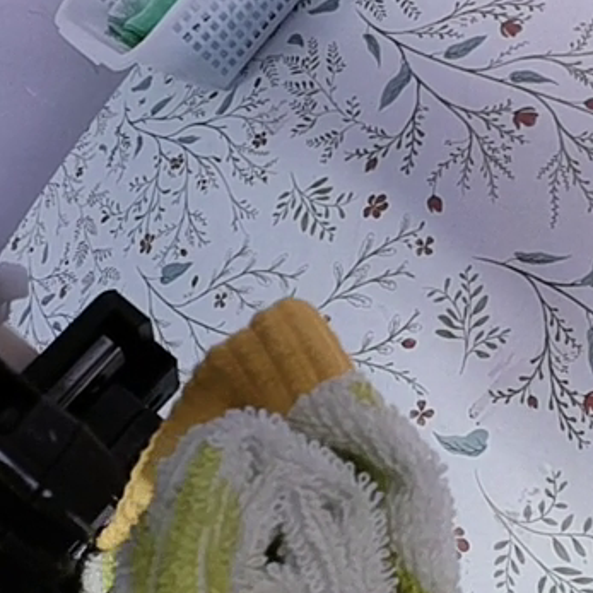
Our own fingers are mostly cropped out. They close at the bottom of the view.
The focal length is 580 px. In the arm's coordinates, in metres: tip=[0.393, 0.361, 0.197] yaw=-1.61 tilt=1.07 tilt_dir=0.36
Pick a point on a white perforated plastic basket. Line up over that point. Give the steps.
White perforated plastic basket: at (234, 7)
Going straight down, the gripper lands at: (515, 542)
Gap right in the image ≈ -0.115 m
Gap up in the image ≈ 0.382 m
Image right, in the arm's axes = (cos(yaw), sin(yaw)) = (cos(-1.61), sin(-1.61)) = (-0.039, -0.999)
Image up, in the arm's axes = (-sin(yaw), cos(yaw)) = (0.999, -0.039)
Move = gap right × image right + gap up × image up = -0.115 × (-0.039, -0.999) + 0.382 × (0.999, -0.039) = (0.386, 0.100) m
New position = tip + move = (0.393, 0.361) + (0.386, 0.100) = (0.779, 0.461) m
Distance to move = √(0.386² + 0.100²) = 0.399 m
Already lined up (within 0.02 m)? 0.399 ≥ 0.02, so no
